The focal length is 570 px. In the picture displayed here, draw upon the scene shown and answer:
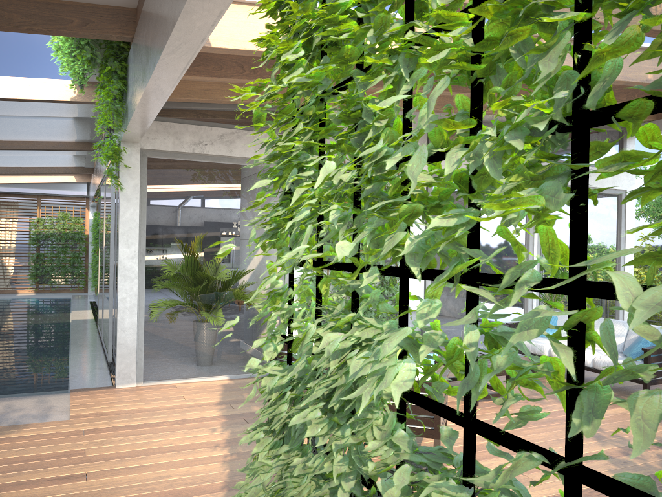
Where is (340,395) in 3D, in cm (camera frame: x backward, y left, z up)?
(-118, -2, -30)

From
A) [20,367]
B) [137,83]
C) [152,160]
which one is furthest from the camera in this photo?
[20,367]

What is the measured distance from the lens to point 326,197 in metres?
1.27

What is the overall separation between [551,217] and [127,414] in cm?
534

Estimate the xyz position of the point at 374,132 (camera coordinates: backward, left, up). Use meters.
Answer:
(-1.12, -0.08, 0.23)

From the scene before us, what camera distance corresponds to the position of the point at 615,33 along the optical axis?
23.6 inches

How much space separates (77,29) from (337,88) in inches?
177

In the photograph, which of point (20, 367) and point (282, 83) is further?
point (20, 367)

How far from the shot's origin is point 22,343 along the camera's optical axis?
9.45 m

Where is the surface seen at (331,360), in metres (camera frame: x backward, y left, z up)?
(-1.18, 0.00, -0.23)

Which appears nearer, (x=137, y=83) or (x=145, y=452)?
(x=145, y=452)

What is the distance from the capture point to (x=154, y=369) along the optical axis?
6.52 m

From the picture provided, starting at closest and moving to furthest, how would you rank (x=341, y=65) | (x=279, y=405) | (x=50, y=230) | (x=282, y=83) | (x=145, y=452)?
1. (x=341, y=65)
2. (x=282, y=83)
3. (x=279, y=405)
4. (x=145, y=452)
5. (x=50, y=230)

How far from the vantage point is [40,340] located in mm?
9797

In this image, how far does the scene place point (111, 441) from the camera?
4.62 m

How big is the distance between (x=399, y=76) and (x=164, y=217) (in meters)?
5.85

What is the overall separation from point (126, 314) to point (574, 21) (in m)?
6.27

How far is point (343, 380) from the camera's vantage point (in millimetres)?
1106

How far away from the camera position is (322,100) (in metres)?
1.42

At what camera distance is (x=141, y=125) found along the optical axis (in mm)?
5435

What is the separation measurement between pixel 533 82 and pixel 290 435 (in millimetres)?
1188

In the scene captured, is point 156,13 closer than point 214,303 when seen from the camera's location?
Yes

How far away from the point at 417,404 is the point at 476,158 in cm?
46
